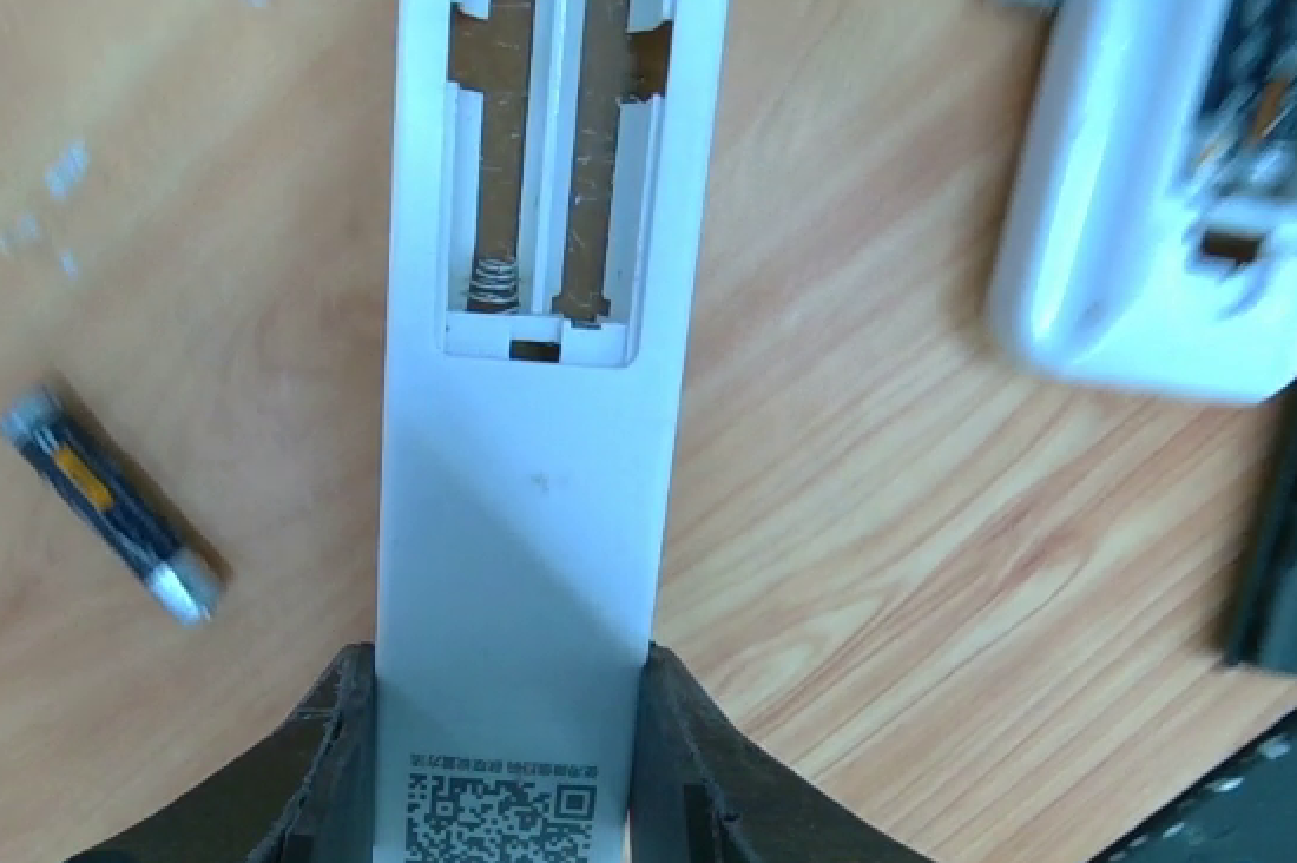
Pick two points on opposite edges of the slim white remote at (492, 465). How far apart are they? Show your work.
Actual size ~ 3.4 cm
Endpoints: (383, 461), (670, 473)
Apparent size = sqrt((670 - 383)**2 + (473 - 461)**2) = 287 px
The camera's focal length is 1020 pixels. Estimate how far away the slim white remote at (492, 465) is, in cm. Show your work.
Depth = focal length * actual size / apparent size = 1020 * 3.4 / 287 = 12.1 cm
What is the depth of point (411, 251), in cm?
11.2
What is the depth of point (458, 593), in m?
0.127
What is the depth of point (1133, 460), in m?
0.172
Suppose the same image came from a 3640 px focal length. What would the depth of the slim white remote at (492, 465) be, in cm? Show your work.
Depth = focal length * actual size / apparent size = 3640 * 3.4 / 287 = 43.1 cm
